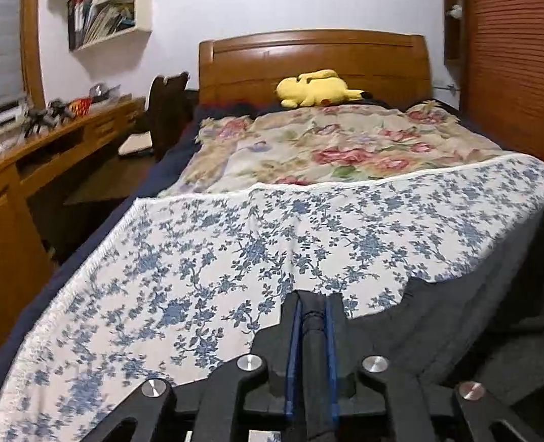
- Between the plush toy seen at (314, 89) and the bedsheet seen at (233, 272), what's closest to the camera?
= bedsheet
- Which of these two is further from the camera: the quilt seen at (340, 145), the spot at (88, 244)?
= quilt seen at (340, 145)
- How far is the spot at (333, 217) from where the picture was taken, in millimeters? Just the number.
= 634
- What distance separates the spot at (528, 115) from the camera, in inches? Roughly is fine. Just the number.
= 35
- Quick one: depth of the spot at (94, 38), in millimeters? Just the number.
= 1431
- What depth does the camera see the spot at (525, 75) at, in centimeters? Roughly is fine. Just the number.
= 86
